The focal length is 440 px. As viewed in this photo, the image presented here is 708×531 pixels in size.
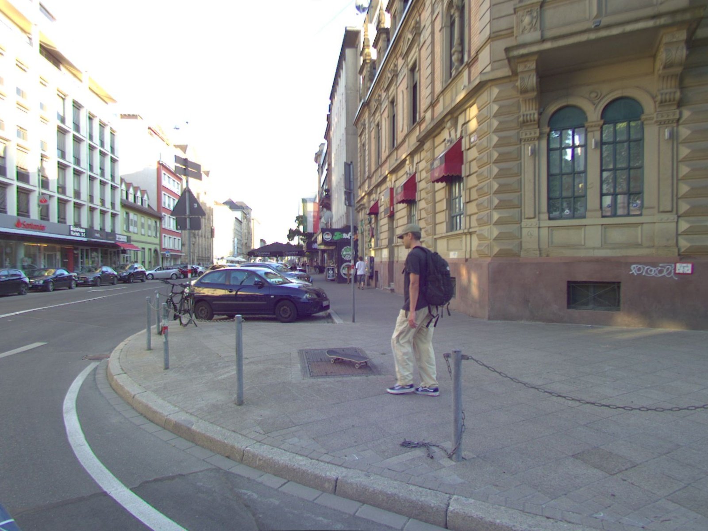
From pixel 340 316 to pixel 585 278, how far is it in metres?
5.51

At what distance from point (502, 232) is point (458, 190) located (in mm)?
2802

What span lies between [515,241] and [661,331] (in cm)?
289

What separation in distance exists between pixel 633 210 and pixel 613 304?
1763mm

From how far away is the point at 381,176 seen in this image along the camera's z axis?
70.7 feet

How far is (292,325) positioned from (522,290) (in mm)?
5027

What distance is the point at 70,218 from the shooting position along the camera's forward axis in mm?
36031

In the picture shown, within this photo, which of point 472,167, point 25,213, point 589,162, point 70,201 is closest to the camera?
point 589,162

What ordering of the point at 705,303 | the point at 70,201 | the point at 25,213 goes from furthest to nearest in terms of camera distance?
the point at 70,201
the point at 25,213
the point at 705,303

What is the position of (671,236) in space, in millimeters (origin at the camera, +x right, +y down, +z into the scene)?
(5671, -499, 8401)

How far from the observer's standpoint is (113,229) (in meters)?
46.3

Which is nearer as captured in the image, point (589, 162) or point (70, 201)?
point (589, 162)

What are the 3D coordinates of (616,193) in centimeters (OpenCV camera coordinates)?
(500, -135, 887)

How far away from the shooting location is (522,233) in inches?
372

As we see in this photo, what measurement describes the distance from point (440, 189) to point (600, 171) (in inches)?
190

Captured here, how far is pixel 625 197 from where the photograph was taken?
889cm

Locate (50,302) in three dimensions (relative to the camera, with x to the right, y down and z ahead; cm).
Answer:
(-1320, 158, 1823)

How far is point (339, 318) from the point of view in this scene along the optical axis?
429 inches

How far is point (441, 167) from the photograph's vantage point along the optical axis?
37.7 feet

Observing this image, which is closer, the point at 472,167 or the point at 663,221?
the point at 663,221

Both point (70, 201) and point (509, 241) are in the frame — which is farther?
point (70, 201)

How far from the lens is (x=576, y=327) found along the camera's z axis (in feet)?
28.2

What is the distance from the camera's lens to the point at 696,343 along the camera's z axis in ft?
23.0
